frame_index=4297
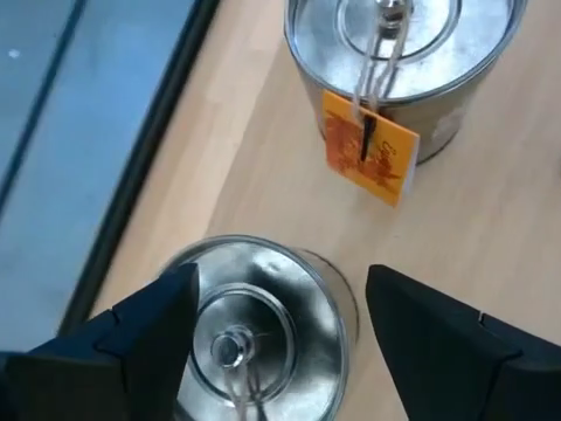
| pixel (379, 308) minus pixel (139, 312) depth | 3.0 cm. |
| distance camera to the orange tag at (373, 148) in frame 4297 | 14.2 cm. |
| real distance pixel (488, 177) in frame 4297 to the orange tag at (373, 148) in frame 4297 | 8.5 cm. |
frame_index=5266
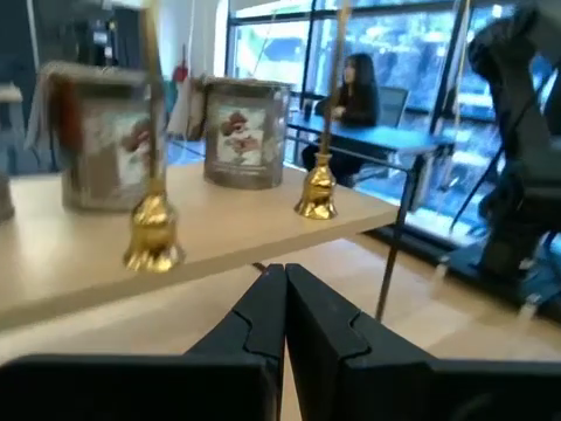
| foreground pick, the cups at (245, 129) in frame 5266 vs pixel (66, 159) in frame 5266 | Pixel (66, 159) in frame 5266. |
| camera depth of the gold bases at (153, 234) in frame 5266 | 19.1 cm. |
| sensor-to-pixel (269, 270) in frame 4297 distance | 12.1 cm. |
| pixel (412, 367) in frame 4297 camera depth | 8.5 cm. |
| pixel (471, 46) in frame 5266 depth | 58.5 cm. |
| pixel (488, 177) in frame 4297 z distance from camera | 19.4 cm. |
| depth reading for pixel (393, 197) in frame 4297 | 15.8 cm. |
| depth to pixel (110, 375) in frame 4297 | 5.2 cm. |
